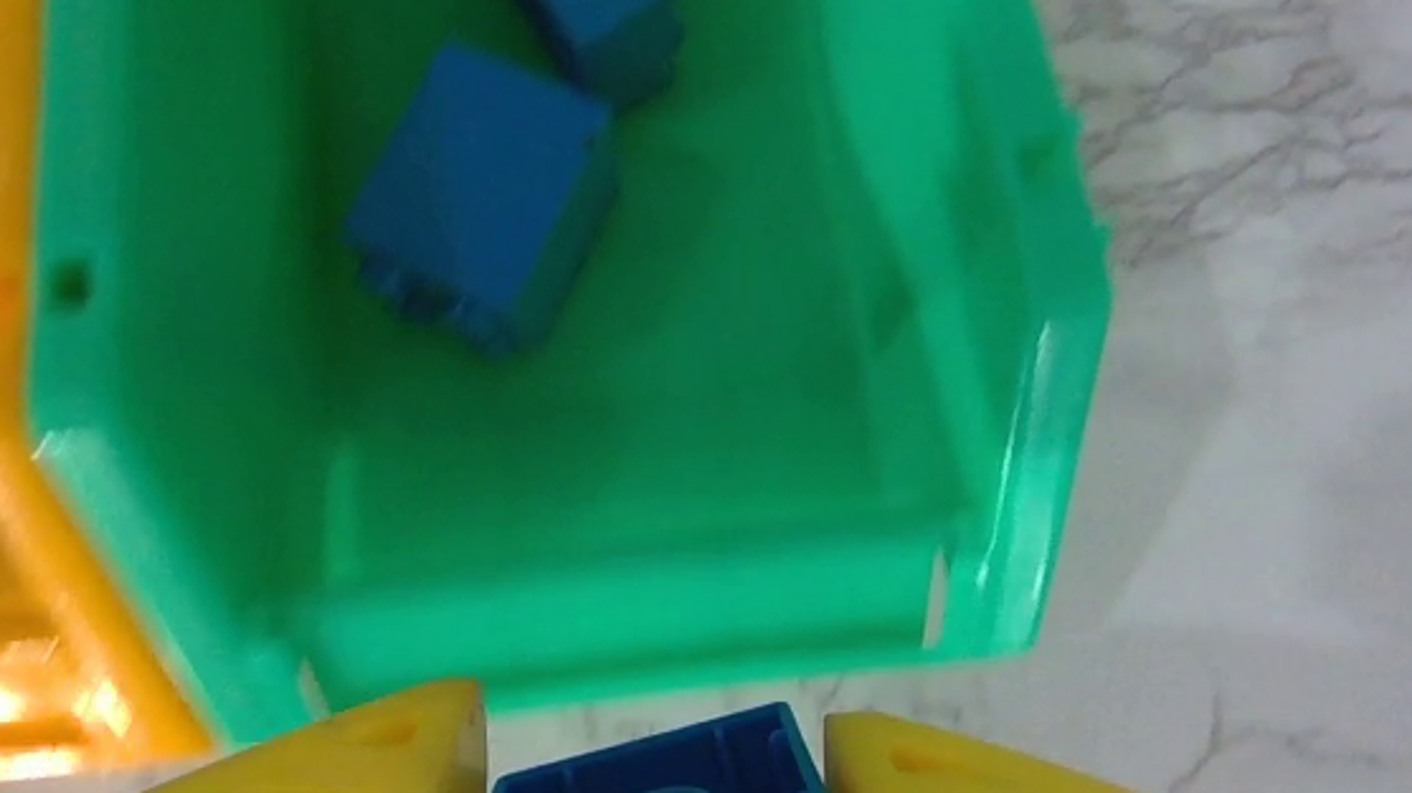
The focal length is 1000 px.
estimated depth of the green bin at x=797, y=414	18.5 centimeters
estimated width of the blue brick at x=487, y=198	3.9 centimeters
